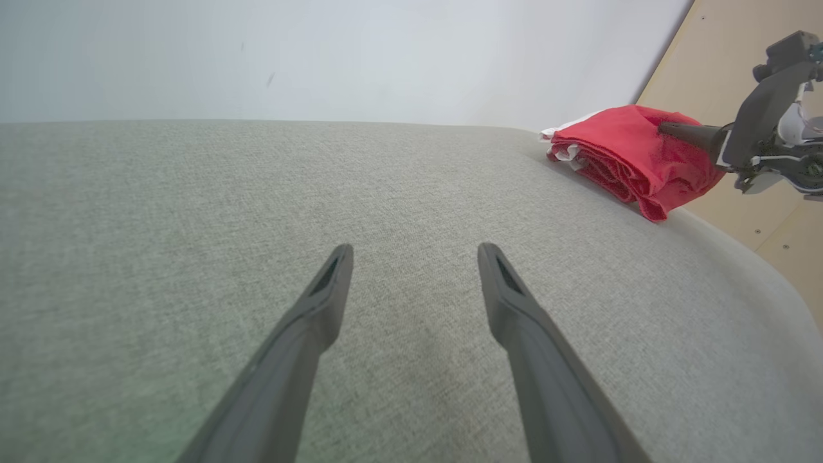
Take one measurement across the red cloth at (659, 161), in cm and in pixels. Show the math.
Real size: about 13.5 cm
Endpoints: (588, 118), (707, 191)
Apparent size = sqrt((707 - 588)^2 + (191 - 118)^2) = 140 px
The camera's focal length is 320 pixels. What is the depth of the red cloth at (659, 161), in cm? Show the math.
Distance from the camera = focal length * real size / apparent size = 320 * 13.5 / 140 = 30.9 cm
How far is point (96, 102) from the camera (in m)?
0.296
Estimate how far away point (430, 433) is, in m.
0.089
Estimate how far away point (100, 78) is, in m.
0.290
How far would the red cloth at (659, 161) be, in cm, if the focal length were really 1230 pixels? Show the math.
Distance from the camera = focal length * real size / apparent size = 1230 * 13.5 / 140 = 118.6 cm
